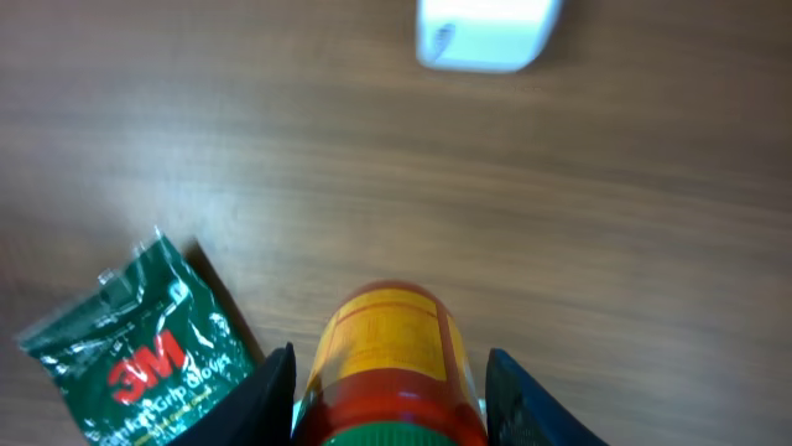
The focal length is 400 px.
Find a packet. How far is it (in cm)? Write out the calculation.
Location: (141, 353)
Edge pixels: (69, 406), (216, 301)
Apparent size = √((216 - 69)² + (406 - 301)²) = 181 px
Real size ≈ 13.2 cm
Distance = focal length · real size / apparent size = 400 · 13.2 / 181 = 29.2 cm
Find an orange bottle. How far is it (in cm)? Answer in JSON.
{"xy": [391, 392], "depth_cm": 7.8}
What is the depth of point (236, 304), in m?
0.318
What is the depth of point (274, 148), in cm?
33.8
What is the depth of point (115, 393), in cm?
29.7
